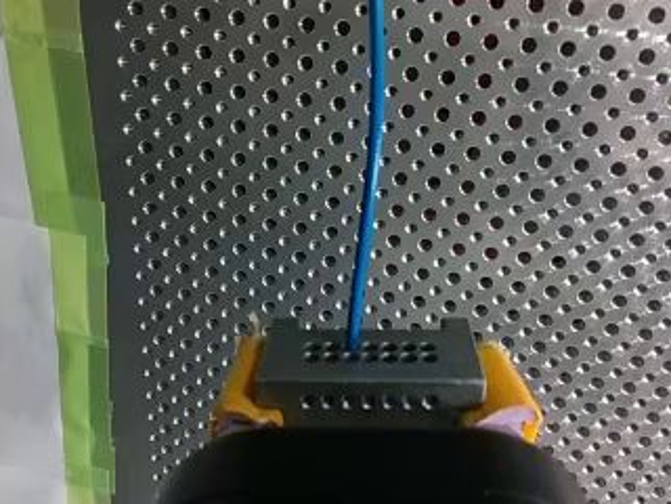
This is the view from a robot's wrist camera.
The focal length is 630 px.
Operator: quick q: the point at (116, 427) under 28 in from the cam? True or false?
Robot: True.
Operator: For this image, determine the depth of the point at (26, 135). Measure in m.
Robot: 0.415 m.
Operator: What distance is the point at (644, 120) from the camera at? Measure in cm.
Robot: 33.6 cm.
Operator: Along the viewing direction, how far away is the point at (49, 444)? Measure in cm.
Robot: 52.5 cm.
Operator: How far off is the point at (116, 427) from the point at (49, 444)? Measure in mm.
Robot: 70 mm.
